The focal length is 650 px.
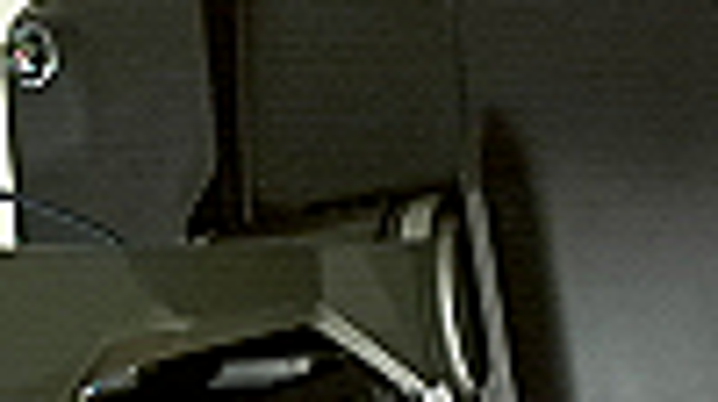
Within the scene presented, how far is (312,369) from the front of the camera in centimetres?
28.2

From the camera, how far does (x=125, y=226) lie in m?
0.517

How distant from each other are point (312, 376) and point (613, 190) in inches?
8.02

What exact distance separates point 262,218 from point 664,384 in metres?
0.293

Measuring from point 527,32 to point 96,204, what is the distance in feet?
1.181

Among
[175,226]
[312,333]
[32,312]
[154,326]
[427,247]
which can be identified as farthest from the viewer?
[175,226]

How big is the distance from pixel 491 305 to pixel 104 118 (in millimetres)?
356

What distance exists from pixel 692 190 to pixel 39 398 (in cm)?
33.5

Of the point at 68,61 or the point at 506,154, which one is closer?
the point at 506,154

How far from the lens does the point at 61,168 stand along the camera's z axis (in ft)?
1.811

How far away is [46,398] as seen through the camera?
0.146m

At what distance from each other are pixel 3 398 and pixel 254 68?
1.333 feet

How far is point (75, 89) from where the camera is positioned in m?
0.546

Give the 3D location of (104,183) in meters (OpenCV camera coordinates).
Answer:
(-0.208, -0.014, 0.530)

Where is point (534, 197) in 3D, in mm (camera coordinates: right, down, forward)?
(102, -2, 378)

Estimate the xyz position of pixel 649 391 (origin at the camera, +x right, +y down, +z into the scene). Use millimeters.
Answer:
(161, 106, 355)

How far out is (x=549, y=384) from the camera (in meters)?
0.368

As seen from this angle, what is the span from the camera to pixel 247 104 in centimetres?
51.1

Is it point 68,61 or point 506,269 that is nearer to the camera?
point 506,269

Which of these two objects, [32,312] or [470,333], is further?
[470,333]

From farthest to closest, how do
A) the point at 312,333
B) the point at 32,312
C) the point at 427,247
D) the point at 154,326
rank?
the point at 427,247 → the point at 312,333 → the point at 154,326 → the point at 32,312

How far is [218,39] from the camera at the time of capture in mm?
506

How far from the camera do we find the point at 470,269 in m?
0.349
